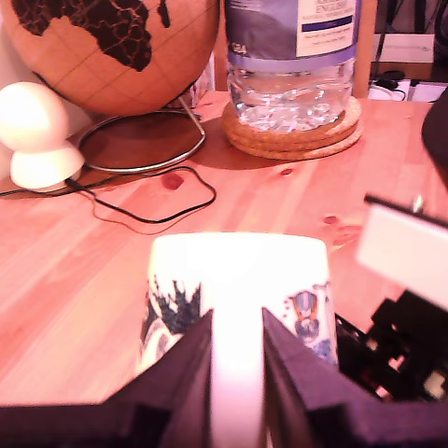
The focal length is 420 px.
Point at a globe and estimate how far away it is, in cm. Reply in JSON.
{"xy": [113, 46], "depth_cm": 42.6}
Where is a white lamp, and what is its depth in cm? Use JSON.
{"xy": [35, 131], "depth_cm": 46.7}
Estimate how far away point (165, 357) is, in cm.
10.0
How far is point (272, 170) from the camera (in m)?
0.52
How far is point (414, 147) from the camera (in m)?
0.53
